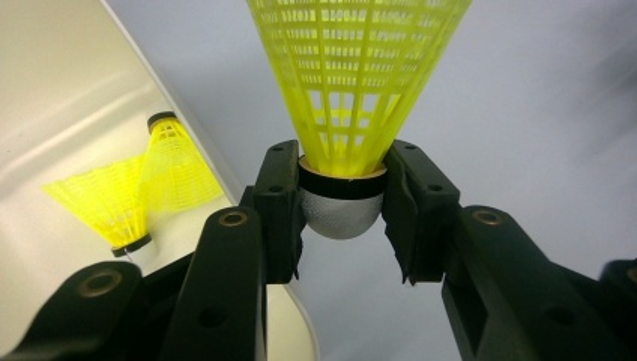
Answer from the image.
The camera is separated from the bin @ x=60, y=91 by 25.9 cm.
Of the two, the surface at x=492, y=115 and the surface at x=280, y=224, the one nearest the camera is the surface at x=280, y=224.
The distance of the surface at x=218, y=322 from the bin @ x=60, y=91 is about 29.5 cm.
In this image, the depth of the surface at x=218, y=322 is roughly 5.3 cm.
